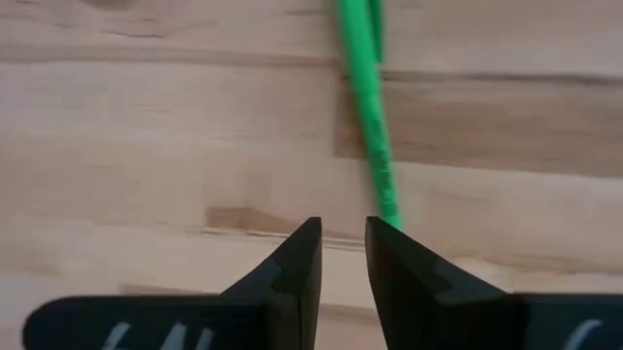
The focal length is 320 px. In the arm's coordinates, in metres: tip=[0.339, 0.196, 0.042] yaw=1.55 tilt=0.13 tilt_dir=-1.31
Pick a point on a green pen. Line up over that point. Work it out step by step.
Green pen: at (372, 127)
Going straight down, the gripper lands at: (350, 176)
Offset right in the image: about 0.008 m
Offset up in the image: about 0.025 m
Image right, in the arm's axes = (cos(yaw), sin(yaw)) = (cos(1.55), sin(1.55)) = (0.021, 1.000)
Image up, in the arm's axes = (-sin(yaw), cos(yaw)) = (-1.000, 0.021)
Move = offset right * image right + offset up * image up = 0.008 * (0.021, 1.000) + 0.025 * (-1.000, 0.021) = (-0.025, 0.009) m
Target = tip + move = (0.339, 0.196) + (-0.025, 0.009) = (0.314, 0.205) m
Distance to move = sqrt((-0.025)^2 + 0.009^2) = 0.027 m
Lined up before moving (within 0.02 m)? 0.027 >= 0.02, so no
